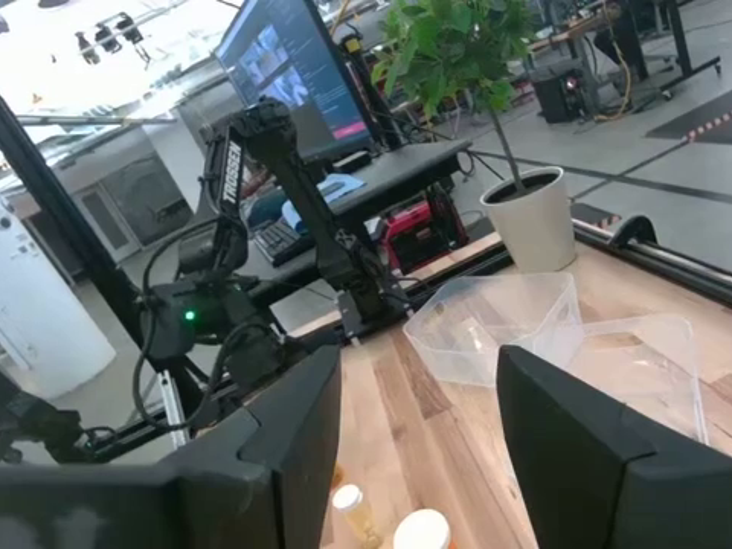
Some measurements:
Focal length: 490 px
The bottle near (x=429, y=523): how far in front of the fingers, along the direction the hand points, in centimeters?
19.5
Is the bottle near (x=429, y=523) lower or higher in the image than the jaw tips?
lower
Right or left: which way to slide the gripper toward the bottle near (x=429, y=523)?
right
